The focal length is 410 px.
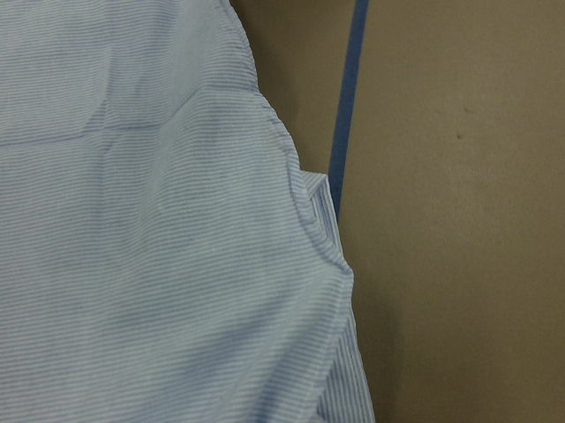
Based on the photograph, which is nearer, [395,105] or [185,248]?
[185,248]

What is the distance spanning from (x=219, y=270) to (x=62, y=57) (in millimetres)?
213

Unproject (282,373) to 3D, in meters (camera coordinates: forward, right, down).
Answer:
(0.197, -0.001, 0.079)

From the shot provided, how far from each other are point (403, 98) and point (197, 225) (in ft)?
0.519

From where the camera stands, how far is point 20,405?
20.8cm

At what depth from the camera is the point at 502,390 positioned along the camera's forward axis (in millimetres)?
204

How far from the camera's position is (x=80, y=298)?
0.230 meters

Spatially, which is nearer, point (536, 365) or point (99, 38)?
point (536, 365)

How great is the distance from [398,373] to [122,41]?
29.0 cm

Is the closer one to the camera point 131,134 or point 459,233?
point 459,233

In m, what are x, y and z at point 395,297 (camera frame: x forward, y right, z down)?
(0.224, 0.061, 0.048)

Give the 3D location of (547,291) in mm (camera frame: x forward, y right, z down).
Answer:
(220, 143, 44)

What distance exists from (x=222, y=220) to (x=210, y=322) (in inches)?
2.26

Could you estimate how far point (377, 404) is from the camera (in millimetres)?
205

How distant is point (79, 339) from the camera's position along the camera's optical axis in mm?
218

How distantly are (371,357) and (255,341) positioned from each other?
6.1 centimetres

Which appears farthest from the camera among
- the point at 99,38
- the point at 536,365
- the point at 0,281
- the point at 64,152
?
the point at 99,38

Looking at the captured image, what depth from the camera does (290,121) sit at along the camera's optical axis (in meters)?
0.271

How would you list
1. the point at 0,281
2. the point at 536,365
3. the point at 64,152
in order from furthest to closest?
the point at 64,152
the point at 0,281
the point at 536,365

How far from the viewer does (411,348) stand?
21.4 cm

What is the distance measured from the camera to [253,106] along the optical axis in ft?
0.862

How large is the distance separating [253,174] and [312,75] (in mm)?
88

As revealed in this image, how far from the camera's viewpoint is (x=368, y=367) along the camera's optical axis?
8.32 inches
